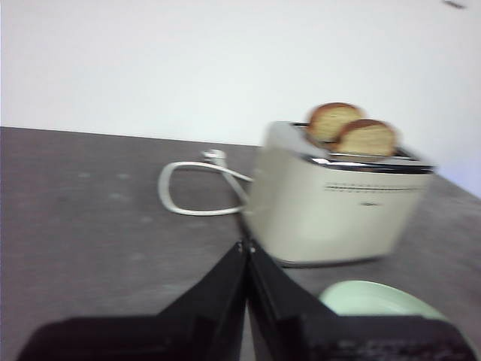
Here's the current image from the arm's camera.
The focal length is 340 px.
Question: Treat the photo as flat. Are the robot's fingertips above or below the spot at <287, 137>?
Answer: Below.

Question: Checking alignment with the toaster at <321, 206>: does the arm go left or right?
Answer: Right.

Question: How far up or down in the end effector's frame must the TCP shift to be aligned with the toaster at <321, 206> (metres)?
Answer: 0.114 metres down.

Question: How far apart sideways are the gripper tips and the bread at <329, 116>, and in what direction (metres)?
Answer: 0.124 metres to the right.

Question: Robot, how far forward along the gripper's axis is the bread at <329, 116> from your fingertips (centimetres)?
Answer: Approximately 39.2 centimetres.

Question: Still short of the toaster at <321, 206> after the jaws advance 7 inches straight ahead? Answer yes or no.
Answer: Yes.

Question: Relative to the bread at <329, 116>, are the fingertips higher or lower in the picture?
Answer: Lower.

